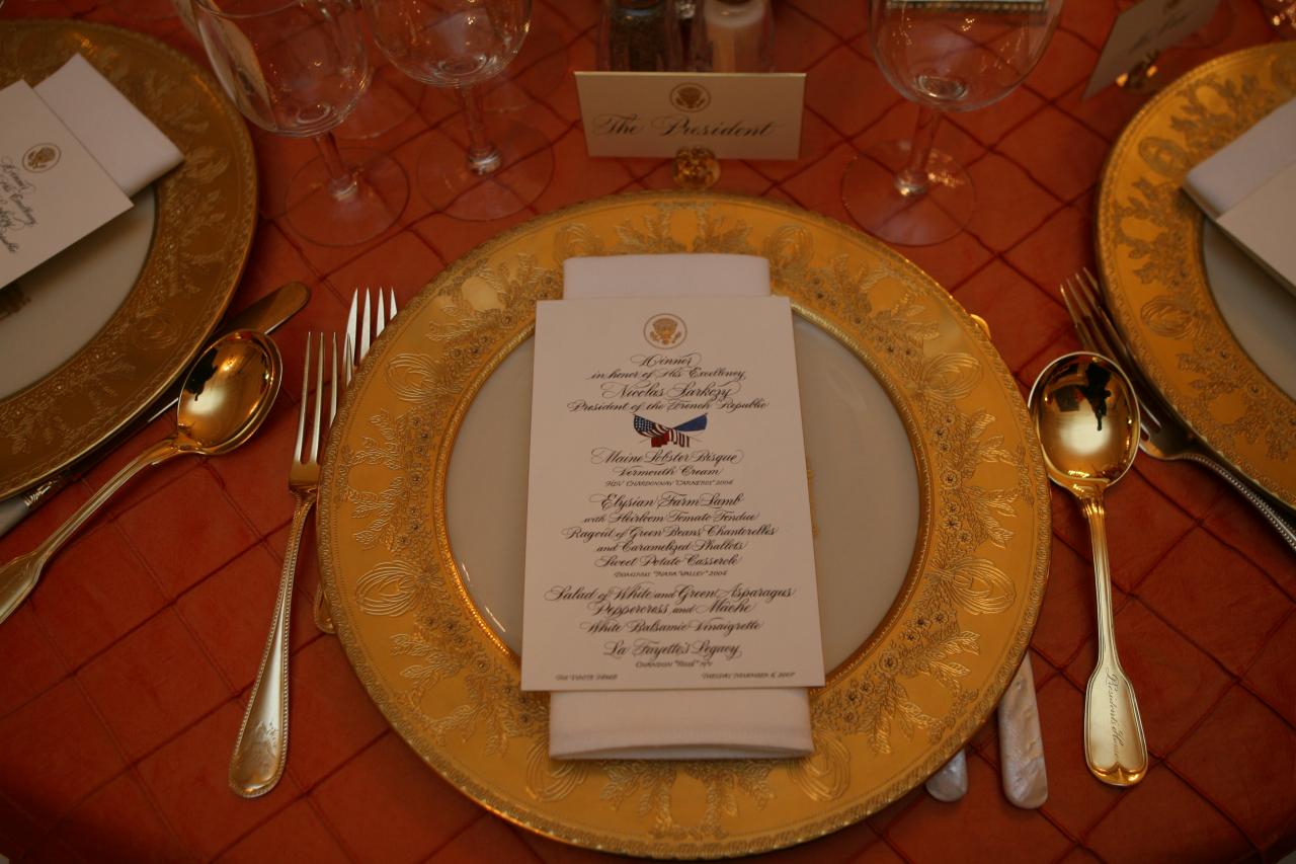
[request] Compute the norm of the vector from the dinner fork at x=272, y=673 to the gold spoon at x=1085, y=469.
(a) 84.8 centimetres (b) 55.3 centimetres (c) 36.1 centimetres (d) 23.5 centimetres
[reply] c
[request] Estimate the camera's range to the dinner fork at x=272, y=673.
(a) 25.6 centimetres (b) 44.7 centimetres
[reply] b
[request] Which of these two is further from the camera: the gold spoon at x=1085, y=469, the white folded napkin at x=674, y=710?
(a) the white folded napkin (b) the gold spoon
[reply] b
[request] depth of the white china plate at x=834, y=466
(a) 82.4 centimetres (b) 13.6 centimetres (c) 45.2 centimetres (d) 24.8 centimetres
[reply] c
